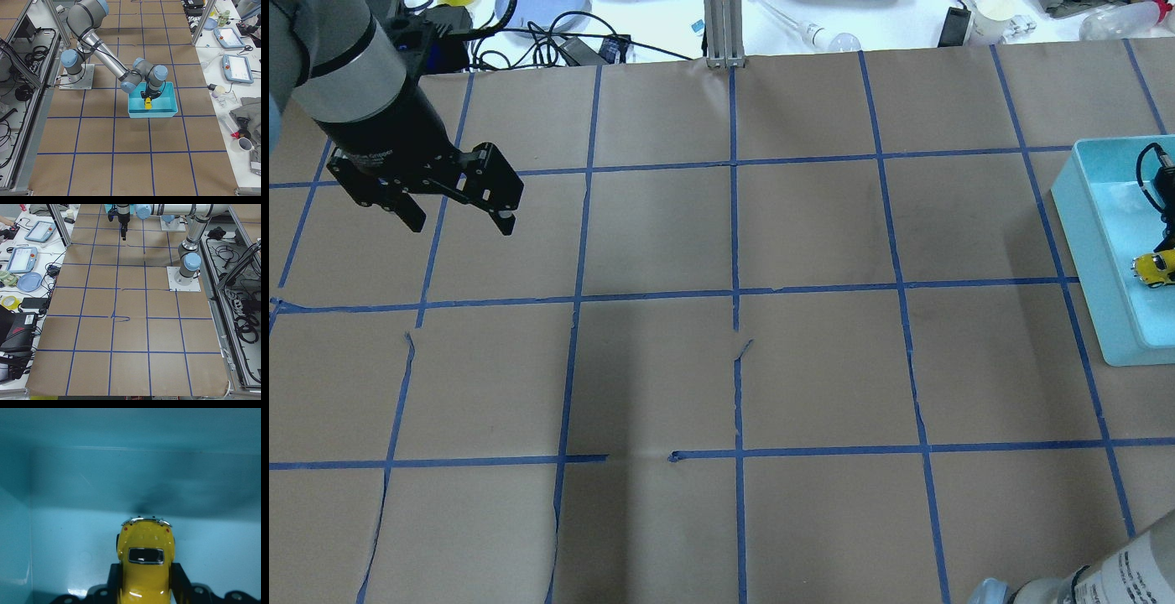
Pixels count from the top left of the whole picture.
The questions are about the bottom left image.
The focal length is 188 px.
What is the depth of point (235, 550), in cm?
17.8
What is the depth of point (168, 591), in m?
0.135
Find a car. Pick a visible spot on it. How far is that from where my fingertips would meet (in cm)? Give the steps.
Where the fingertips would meet: at (145, 575), depth ≈ 16.0 cm
Car: at (146, 559), depth ≈ 13.6 cm
Ahead = object depth − fingertip depth = 13.6 − 16.0 = -2.4 cm
Right of the fingertips ≈ -0.1 cm
Down from the fingertips ≈ -2.1 cm
Total distance = √(ahead² + right² + down²) = √((-2.4)² + (-0.1)² + (-2.1)²) = 3.2 cm
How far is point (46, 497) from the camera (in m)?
0.197
